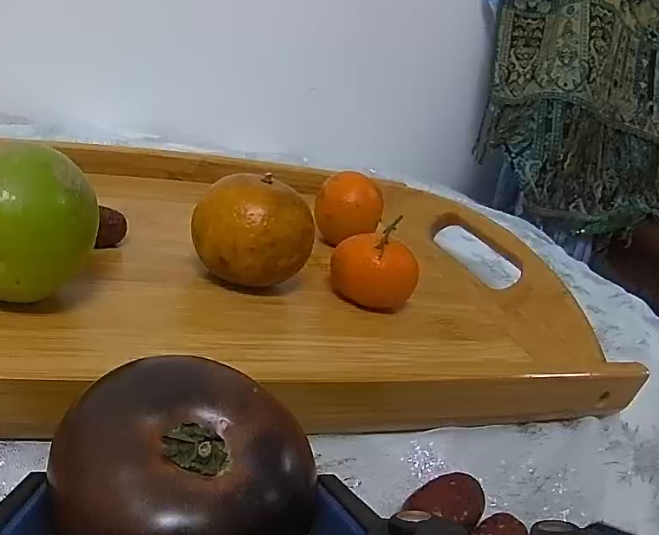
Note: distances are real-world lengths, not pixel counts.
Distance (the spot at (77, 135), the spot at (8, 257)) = 17.5 in
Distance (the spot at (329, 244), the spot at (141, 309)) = 5.7 in
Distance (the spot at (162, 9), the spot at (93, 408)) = 24.0 in
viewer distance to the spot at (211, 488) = 4.8 in
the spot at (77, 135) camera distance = 23.7 in
